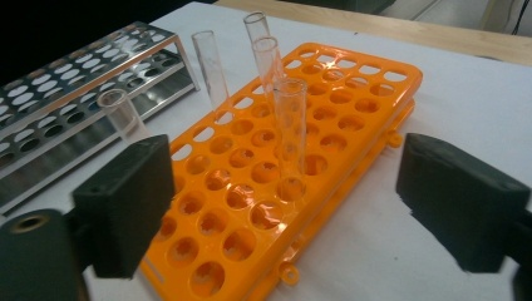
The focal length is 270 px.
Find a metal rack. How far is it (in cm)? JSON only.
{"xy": [55, 129], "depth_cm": 27.2}
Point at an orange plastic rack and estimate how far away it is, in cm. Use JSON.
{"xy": [234, 237], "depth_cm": 15.2}
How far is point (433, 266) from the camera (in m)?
0.167
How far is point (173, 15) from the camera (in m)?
0.554
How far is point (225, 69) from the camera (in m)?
0.372
